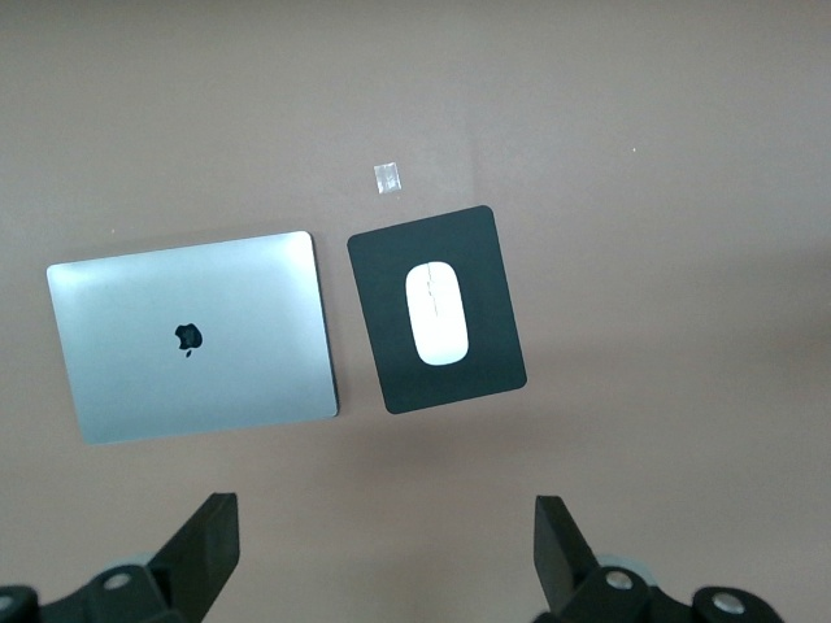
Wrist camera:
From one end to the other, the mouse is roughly 11.4 centimeters.
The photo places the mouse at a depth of 55.4 centimeters.
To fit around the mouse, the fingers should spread 6.0 centimeters.
